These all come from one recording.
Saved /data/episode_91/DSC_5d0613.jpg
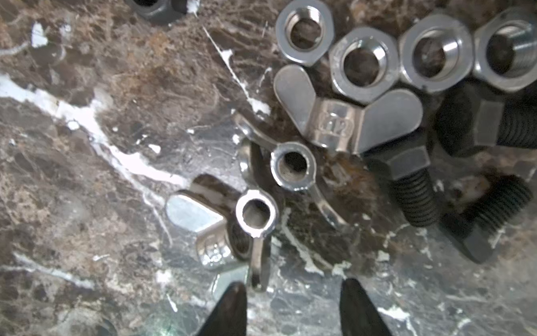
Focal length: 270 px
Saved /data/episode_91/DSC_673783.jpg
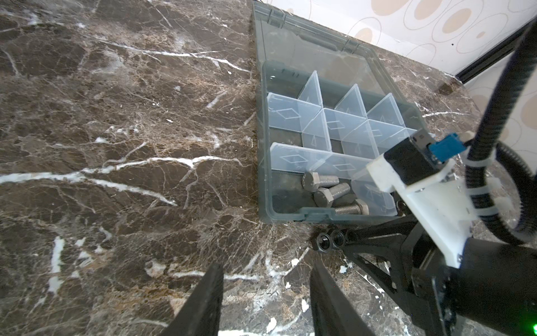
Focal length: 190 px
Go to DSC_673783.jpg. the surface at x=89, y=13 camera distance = 251 mm
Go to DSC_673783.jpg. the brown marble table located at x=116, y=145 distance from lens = 198 mm
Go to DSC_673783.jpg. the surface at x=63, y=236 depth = 157 mm
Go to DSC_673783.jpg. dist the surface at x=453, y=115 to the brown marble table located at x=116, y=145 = 724 mm
